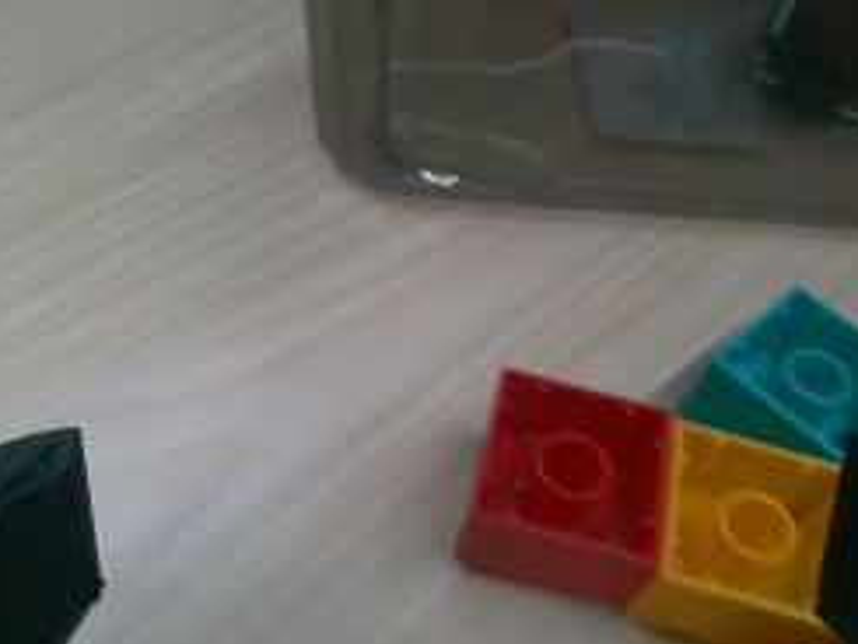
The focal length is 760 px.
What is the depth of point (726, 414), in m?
0.15
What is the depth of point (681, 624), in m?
0.13
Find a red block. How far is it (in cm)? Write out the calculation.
Location: (565, 516)
Opposite edges: (550, 585), (599, 392)
Apparent size = sqrt((599 - 550)^2 + (585 - 392)^2) = 199 px
Actual size: about 3.6 cm
Distance = focal length * actual size / apparent size = 760 * 3.6 / 199 = 13.7 cm
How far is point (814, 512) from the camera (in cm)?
13.6
